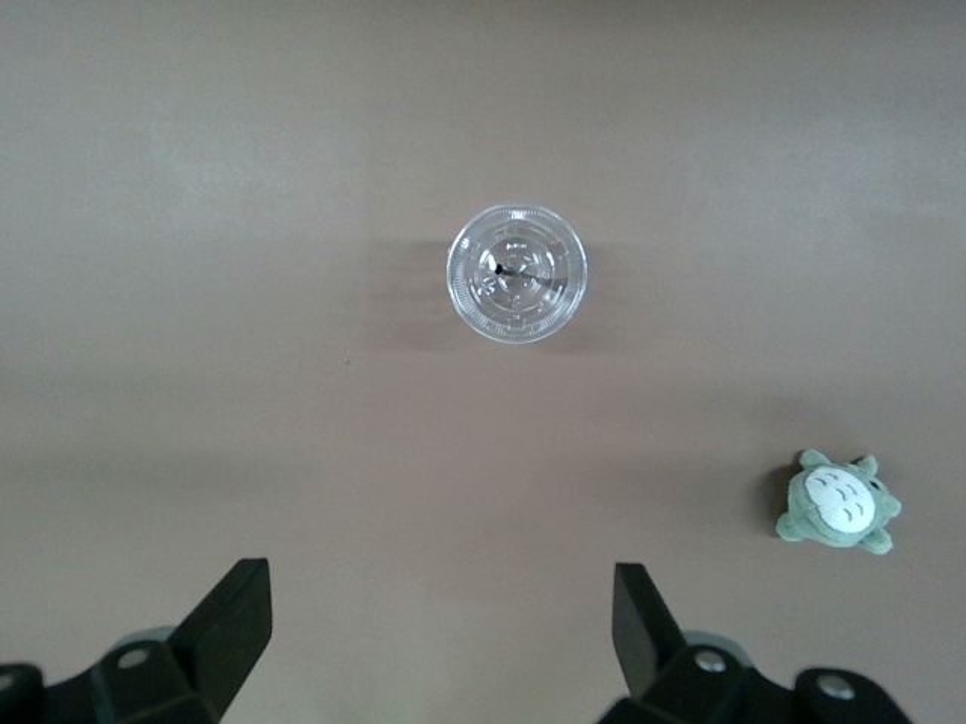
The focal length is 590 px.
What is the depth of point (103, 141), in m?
0.532
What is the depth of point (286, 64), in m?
0.520
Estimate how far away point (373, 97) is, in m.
0.525
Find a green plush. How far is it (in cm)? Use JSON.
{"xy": [839, 506], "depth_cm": 52.8}
